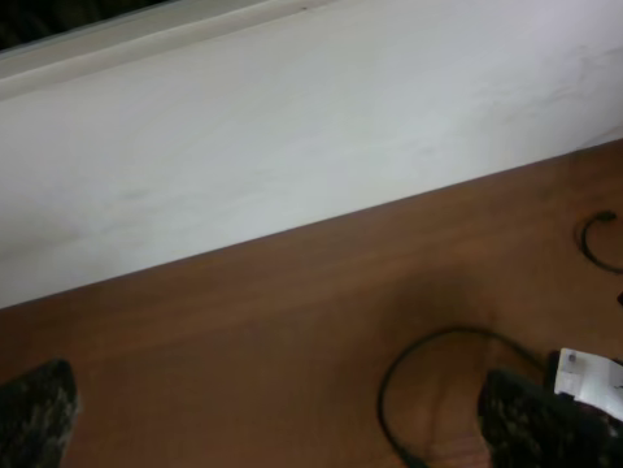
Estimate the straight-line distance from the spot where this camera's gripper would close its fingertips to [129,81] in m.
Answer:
0.48

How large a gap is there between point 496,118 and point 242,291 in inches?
18.88

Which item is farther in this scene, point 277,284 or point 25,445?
point 277,284

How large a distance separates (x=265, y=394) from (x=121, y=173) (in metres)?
0.36

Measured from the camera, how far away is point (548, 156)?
0.76 meters

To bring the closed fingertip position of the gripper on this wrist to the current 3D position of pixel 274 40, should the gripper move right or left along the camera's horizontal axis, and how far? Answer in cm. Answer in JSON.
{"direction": "left", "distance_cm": 3.6}

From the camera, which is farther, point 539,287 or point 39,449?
point 539,287

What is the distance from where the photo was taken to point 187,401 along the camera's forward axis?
58.5 cm

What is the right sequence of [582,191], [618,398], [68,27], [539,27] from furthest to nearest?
[582,191], [539,27], [68,27], [618,398]

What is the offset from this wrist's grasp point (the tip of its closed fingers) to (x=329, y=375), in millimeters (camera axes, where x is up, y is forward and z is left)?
(-160, 487, -30)

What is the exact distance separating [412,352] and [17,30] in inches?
25.03

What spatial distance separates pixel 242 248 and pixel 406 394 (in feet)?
1.17

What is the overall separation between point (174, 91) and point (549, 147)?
0.62 meters

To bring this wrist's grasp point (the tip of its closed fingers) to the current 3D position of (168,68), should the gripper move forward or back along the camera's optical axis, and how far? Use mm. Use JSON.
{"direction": "forward", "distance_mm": 381}

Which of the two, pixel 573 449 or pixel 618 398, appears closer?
pixel 573 449

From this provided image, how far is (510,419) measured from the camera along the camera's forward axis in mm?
87

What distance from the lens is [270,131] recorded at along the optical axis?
57.7cm

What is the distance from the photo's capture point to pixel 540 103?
65.6 centimetres

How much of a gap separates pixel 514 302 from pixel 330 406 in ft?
0.98

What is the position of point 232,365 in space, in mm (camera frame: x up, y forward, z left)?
(-192, 609, 115)

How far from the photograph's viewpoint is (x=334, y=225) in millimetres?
740

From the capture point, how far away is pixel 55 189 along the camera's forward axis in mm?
563

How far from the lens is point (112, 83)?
1.557 feet

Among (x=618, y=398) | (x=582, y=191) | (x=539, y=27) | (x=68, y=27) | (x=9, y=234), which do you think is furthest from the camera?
(x=582, y=191)

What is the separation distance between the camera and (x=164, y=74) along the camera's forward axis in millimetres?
481

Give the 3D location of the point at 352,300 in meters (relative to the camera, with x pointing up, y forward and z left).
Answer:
(-0.102, 0.648, -0.061)

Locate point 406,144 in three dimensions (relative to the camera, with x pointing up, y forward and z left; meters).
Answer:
(0.137, 0.658, -0.146)
